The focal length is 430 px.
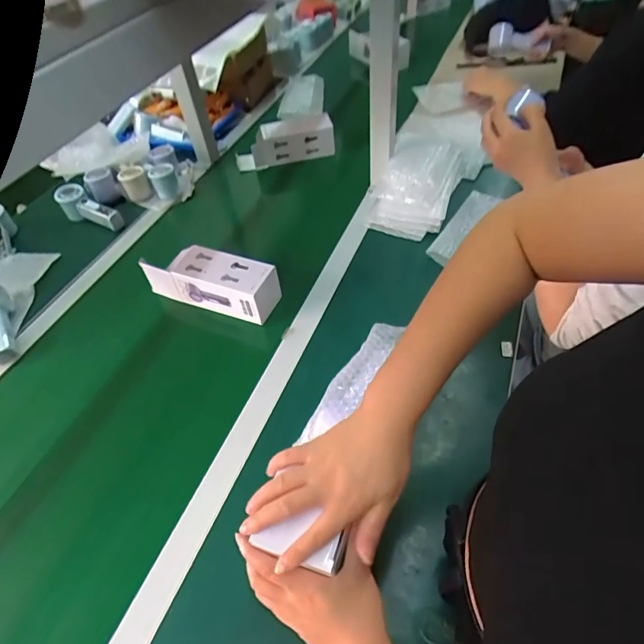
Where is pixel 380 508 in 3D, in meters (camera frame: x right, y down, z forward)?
(0.045, 0.145, 0.337)

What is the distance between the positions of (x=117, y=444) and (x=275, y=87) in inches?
48.92

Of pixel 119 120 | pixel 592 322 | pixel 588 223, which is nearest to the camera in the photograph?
pixel 588 223

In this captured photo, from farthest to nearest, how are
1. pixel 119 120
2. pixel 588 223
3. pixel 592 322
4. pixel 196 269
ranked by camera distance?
pixel 119 120
pixel 196 269
pixel 592 322
pixel 588 223

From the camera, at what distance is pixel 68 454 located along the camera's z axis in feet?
2.193

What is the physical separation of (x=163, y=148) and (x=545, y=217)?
95.7 cm

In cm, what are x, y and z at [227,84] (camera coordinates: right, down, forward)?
(-26.1, -65.8, 119.7)

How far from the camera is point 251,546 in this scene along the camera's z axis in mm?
347

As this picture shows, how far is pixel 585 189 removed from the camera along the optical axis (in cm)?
30.0

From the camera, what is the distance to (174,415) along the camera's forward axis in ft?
2.436

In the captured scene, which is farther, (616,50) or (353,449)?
(616,50)

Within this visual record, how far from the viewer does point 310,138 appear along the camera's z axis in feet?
3.308

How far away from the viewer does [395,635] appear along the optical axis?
0.432m

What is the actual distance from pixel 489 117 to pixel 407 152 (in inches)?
10.92

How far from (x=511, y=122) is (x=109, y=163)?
34.88 inches

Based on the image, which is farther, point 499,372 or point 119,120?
point 119,120

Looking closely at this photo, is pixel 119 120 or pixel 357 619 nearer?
pixel 357 619

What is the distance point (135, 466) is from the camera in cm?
69.3

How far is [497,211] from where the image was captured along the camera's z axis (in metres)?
0.353

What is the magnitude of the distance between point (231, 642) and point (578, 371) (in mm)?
473

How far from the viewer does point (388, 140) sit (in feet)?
2.708

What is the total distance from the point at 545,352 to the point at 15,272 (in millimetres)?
983

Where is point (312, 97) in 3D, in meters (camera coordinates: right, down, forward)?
(-0.026, -0.616, 1.181)
